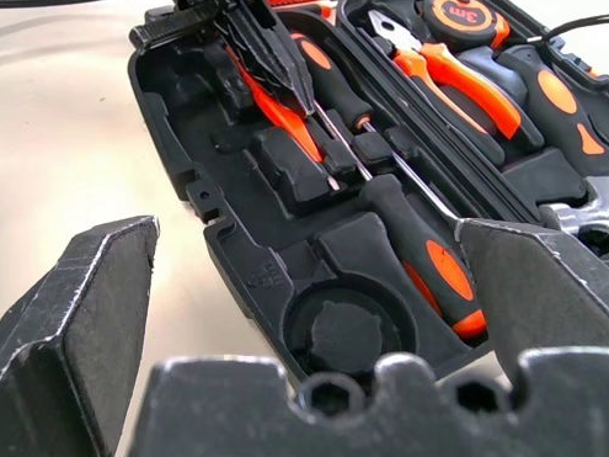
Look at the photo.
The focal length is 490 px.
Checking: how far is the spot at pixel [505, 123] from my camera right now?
The camera is 27.1 cm from the spot at pixel [505, 123].

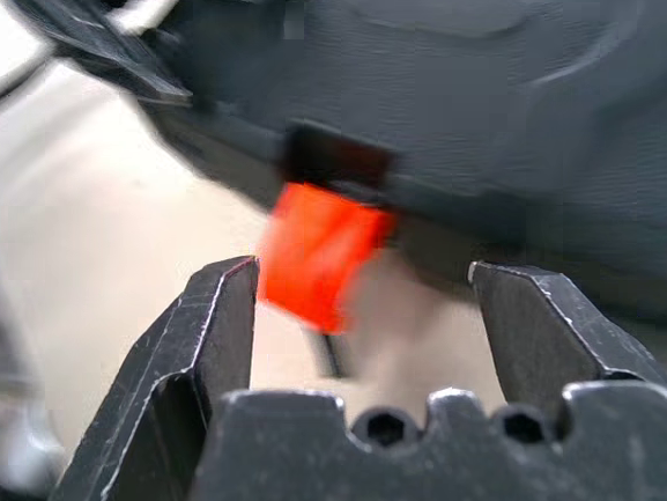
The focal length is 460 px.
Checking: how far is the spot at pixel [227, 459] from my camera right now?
The camera is 5.0 cm from the spot at pixel [227, 459].

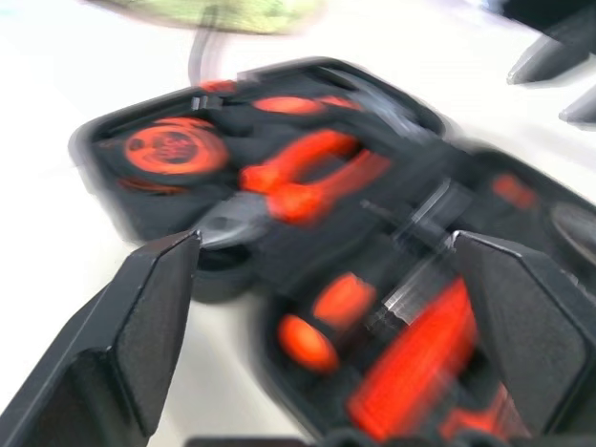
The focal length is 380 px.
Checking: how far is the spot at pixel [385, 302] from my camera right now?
The camera is 15.6 cm from the spot at pixel [385, 302].

